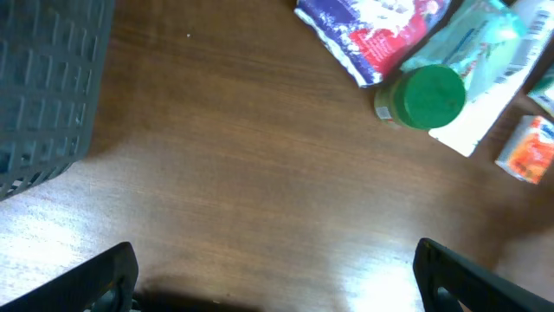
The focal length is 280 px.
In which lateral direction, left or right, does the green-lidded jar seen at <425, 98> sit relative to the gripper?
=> Right.
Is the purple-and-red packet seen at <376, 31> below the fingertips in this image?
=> No.
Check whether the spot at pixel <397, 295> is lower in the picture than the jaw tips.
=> Yes.
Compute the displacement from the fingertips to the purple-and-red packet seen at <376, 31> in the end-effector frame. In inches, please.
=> Right 4.1 inches, then up 2.4 inches, then forward 10.0 inches.
